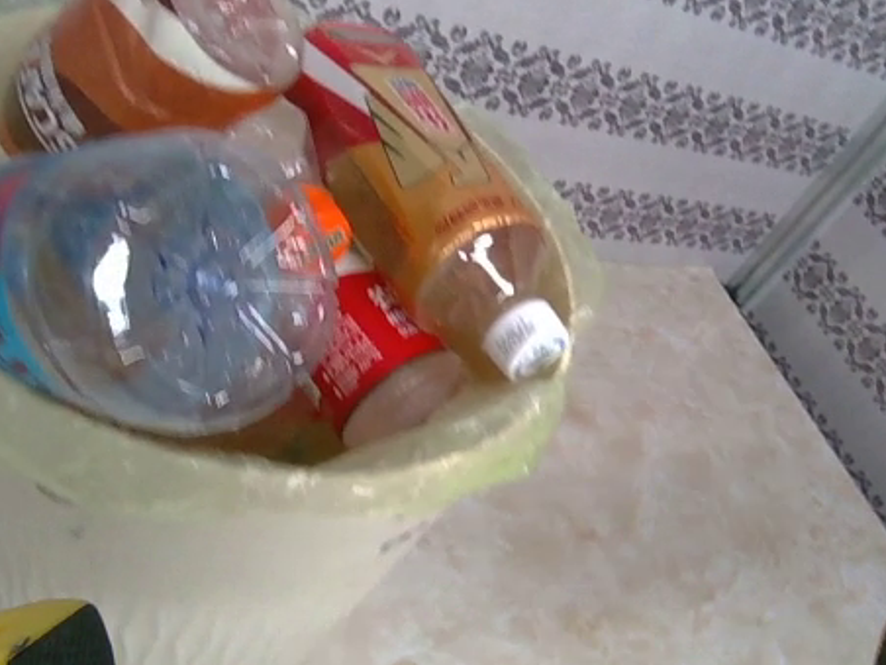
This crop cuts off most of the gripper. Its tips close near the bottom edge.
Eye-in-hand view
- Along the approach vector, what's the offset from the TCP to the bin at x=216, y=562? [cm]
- 13.7 cm
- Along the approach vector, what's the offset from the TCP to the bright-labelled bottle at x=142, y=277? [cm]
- 8.7 cm
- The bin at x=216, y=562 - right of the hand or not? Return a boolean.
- false
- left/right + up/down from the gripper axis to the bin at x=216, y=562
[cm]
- left by 9.4 cm, then down by 10.5 cm
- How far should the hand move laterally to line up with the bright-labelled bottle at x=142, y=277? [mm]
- left by 75 mm
